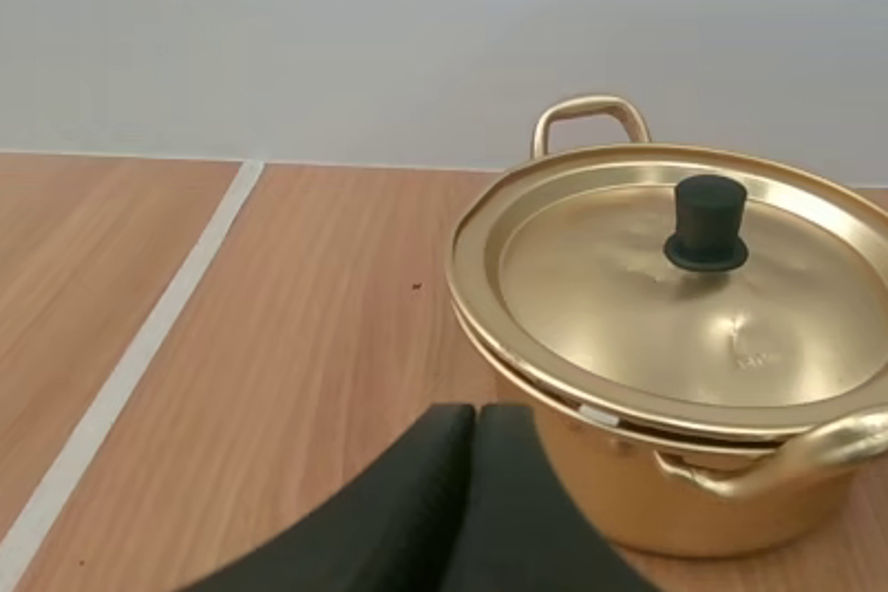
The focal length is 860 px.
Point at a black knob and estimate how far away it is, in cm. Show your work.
Location: (707, 222)
Endpoints: (705, 175), (705, 272)
Apparent size = 272 - 175 = 97 px
Real size ≈ 3.2 cm
Distance from the camera = focal length × real size / apparent size = 860 × 3.2 / 97 = 28.4 cm
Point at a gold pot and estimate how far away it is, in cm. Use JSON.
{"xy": [712, 363], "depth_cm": 24.8}
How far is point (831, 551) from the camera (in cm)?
27.9
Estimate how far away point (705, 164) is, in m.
0.350
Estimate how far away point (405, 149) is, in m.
0.488
